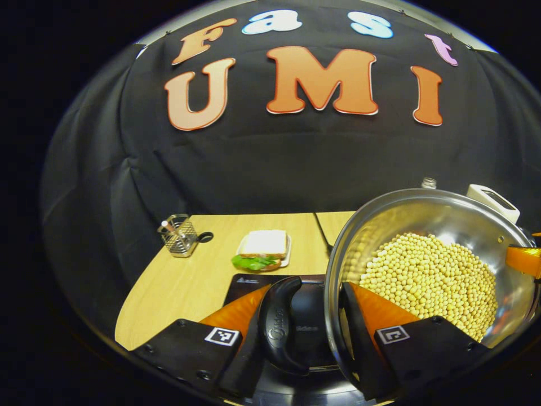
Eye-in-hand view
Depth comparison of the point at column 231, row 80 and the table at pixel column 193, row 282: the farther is the point at column 231, row 80.
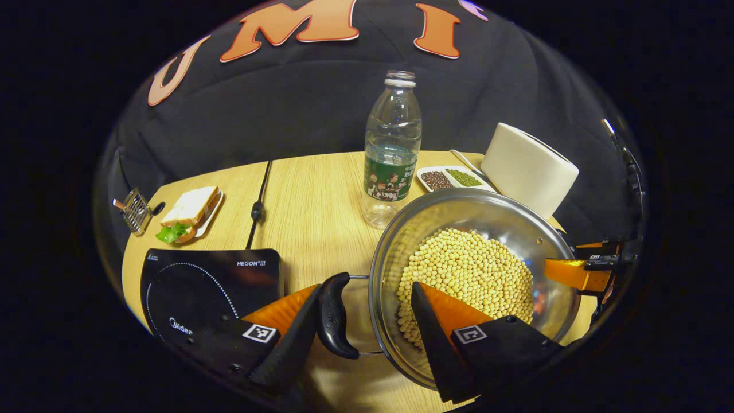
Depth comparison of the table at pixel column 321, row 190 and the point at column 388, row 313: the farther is the table at pixel column 321, row 190.
